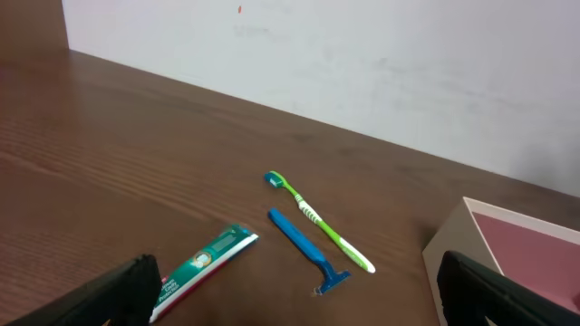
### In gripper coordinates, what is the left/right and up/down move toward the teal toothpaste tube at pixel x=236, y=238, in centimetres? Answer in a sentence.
Go 5.6 centimeters left and 12.6 centimeters down.

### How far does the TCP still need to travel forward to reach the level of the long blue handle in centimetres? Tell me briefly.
About 15.9 centimeters.

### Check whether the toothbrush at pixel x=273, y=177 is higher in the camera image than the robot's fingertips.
Yes.

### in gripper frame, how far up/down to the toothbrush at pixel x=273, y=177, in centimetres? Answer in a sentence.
Shift 12.0 centimeters down.

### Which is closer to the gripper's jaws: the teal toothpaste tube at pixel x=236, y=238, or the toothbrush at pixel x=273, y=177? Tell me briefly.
The teal toothpaste tube.

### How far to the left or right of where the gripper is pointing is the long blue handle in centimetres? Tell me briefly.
Close to 1.9 centimeters right.

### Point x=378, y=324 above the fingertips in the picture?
No.

